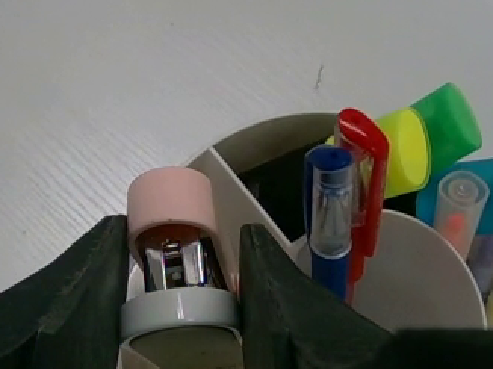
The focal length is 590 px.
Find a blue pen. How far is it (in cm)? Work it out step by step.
Position in the image: (328, 164)
Endpoints: (306, 222), (351, 222)
Apparent span = 351 - 306 = 45 px
Actual span ≈ 1.2 cm
Distance from the camera = focal length · actual span / apparent span = 590 · 1.2 / 45 = 15.7 cm
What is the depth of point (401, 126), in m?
0.17
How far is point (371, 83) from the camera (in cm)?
33.1
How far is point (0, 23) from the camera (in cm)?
30.2
